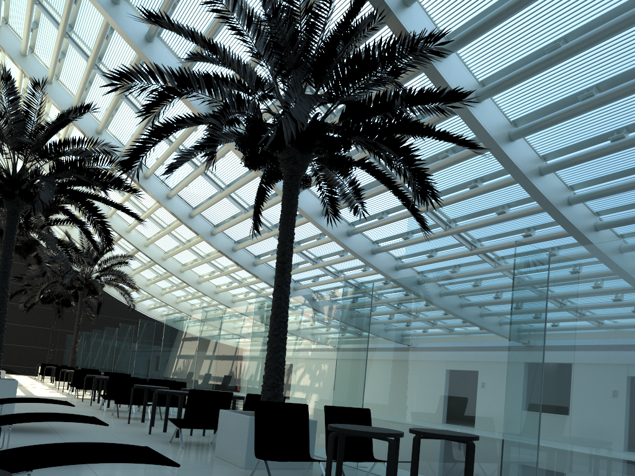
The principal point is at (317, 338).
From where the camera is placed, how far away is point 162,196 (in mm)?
18411

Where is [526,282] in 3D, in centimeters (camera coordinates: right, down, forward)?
(199, -53, 516)

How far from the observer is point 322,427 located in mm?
8434

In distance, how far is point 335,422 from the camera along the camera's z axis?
6559 millimetres

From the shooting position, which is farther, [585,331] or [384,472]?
[384,472]

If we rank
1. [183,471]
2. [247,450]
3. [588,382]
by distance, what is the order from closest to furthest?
1. [588,382]
2. [183,471]
3. [247,450]

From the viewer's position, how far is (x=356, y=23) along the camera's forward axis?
7.94 metres

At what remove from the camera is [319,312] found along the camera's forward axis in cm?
892

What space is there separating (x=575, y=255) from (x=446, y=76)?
16.1 feet

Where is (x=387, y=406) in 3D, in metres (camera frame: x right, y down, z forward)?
(0.93, 0.90, 7.17)

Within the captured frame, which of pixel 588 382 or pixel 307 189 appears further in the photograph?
pixel 307 189

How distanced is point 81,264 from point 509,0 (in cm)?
1973

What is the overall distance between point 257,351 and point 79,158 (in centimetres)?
546

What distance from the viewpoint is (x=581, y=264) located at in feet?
16.6

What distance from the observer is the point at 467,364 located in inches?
239

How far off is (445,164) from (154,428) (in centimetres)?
766

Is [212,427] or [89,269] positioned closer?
[212,427]

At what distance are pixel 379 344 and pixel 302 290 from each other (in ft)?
46.0

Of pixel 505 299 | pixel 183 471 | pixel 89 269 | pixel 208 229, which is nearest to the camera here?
pixel 505 299

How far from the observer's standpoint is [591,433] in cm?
478

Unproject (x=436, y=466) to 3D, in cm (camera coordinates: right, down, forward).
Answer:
(138, 149, 629)

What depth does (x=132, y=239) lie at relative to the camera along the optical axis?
23786 millimetres

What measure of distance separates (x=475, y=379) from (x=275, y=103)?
843 centimetres
